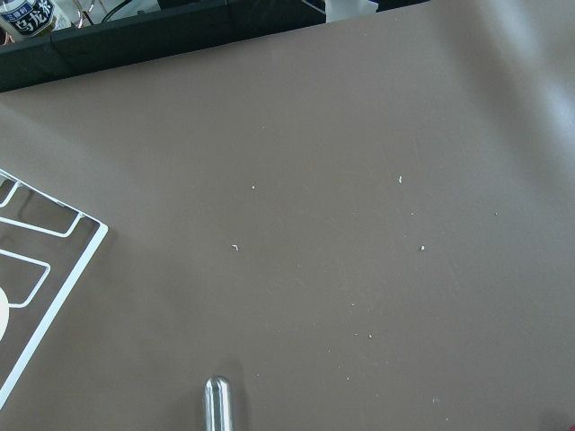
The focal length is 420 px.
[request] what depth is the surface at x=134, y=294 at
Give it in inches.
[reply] I'd estimate 15.4 in.
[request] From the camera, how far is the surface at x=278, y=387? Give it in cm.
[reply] It's roughly 36.4 cm from the lens.
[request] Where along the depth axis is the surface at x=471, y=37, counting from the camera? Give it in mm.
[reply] Maybe 463 mm.
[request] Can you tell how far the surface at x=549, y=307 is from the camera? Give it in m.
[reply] Depth: 0.376 m.
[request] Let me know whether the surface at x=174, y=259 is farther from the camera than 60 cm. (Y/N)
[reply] N
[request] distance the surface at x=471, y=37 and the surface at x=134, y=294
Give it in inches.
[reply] 17.6 in or so.
